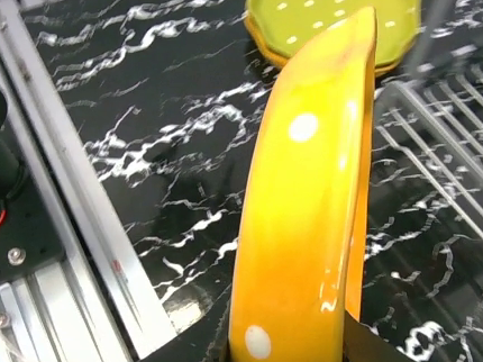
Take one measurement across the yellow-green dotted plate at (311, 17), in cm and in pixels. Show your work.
Physical size: about 19.5 cm
Endpoints: (246, 17), (419, 17)
Size in the image = 419 - 246 = 173 px
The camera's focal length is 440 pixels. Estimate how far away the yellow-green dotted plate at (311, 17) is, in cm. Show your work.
Depth = focal length * physical size / size in the image = 440 * 19.5 / 173 = 49.6 cm
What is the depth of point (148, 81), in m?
0.475
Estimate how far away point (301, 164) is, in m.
0.089
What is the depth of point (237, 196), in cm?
42.7
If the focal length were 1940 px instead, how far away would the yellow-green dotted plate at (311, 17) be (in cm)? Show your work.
Depth = focal length * physical size / size in the image = 1940 * 19.5 / 173 = 218.7 cm
